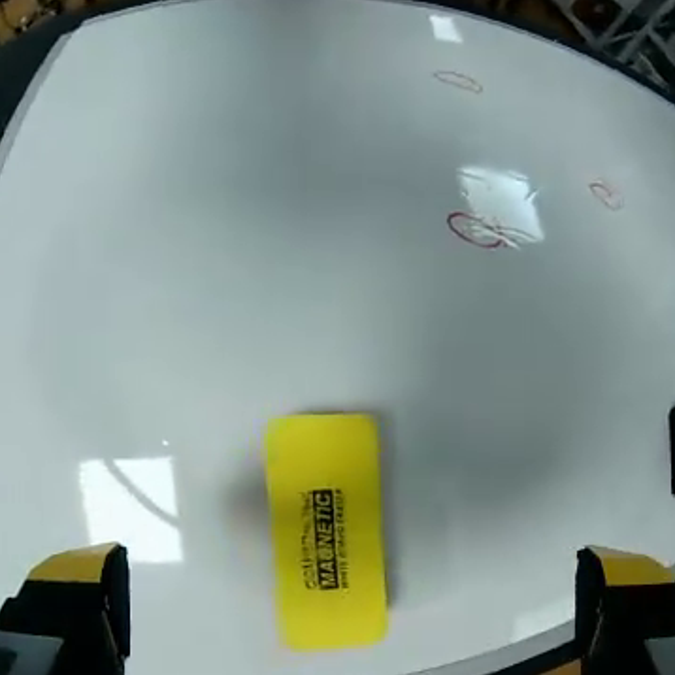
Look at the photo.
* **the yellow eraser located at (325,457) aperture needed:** 4.6 centimetres
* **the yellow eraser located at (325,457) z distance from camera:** 16.6 centimetres
